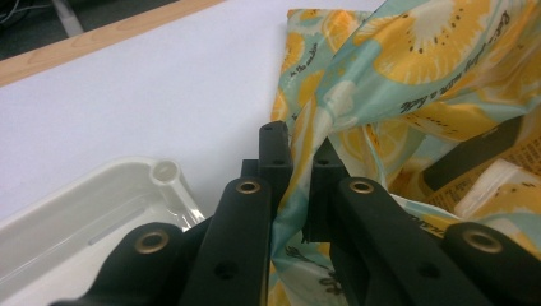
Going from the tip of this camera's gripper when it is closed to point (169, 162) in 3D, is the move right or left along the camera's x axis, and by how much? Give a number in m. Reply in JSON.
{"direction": "left", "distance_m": 0.060}

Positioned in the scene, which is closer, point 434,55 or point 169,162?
point 434,55

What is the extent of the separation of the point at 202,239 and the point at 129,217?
12.3 centimetres

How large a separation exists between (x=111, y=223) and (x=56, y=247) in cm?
3.0

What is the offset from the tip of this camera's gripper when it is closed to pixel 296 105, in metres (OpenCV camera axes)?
(0.014, -0.030, 0.092)

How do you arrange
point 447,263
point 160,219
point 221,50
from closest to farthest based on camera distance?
1. point 447,263
2. point 160,219
3. point 221,50

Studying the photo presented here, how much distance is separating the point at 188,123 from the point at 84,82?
0.101m

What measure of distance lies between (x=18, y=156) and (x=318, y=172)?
218mm

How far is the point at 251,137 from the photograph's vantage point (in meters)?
0.209

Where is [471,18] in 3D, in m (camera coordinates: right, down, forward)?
(0.081, -0.054, 0.111)

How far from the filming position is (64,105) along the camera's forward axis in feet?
0.711

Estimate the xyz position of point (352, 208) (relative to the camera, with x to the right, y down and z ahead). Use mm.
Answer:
(20, 14, 68)

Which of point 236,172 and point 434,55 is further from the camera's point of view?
point 236,172

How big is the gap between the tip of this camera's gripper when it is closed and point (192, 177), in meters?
0.102

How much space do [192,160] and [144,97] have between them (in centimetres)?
7.4

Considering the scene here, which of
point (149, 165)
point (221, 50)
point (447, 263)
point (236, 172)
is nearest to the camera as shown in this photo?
point (447, 263)

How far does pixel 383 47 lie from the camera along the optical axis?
0.327 ft

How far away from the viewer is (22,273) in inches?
5.86

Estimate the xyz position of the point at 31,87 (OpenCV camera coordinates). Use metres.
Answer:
(-0.196, -0.054, 0.225)

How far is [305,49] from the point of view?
219 millimetres

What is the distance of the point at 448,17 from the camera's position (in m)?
0.108

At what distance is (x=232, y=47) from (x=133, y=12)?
1427 millimetres

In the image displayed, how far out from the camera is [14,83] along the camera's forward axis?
0.743ft

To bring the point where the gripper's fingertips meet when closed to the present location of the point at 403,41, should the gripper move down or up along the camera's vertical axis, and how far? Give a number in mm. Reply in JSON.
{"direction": "up", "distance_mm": 37}

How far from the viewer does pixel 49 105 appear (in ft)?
0.709

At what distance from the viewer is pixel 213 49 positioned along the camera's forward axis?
0.261 meters
